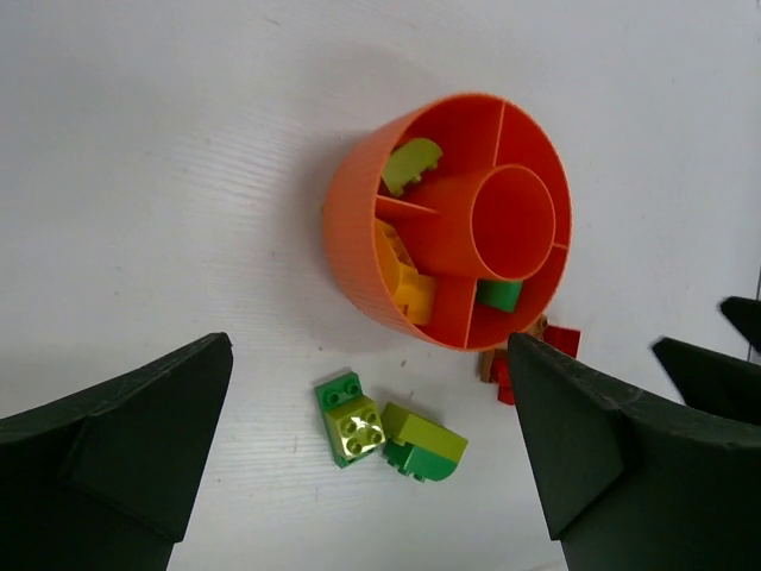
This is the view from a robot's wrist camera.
Operator: How far ahead of the fingertips, along the gripper's axis, is the lime-on-green brick at (x=406, y=427)? Use m. Roughly is fine.
Robot: Approx. 0.05 m
Operator: For the next grasp on the lime-on-green brick at (x=406, y=427), shift left or shift right?
Robot: Right
